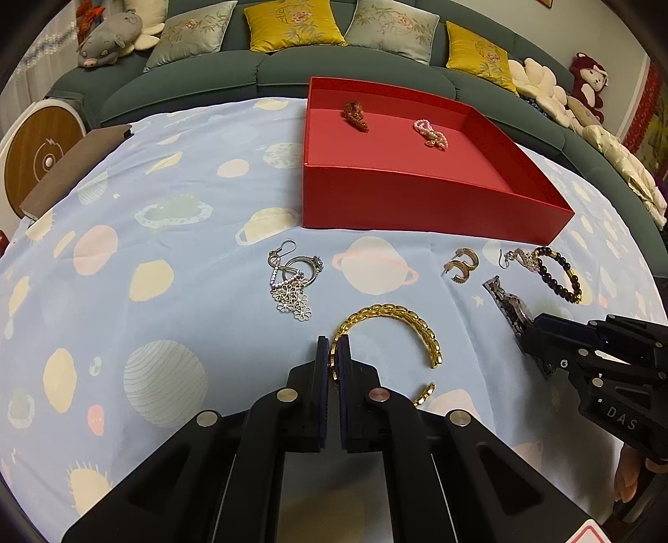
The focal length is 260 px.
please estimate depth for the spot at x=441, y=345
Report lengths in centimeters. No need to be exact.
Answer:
13 centimeters
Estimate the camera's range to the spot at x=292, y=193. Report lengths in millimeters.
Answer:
190 millimeters
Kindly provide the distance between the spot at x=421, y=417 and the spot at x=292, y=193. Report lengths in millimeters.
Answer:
174 millimeters
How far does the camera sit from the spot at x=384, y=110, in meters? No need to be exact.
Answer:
0.30 meters
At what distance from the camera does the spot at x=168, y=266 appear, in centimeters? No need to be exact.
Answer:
14 centimeters
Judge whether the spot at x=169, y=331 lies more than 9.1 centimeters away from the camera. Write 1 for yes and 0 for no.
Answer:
1
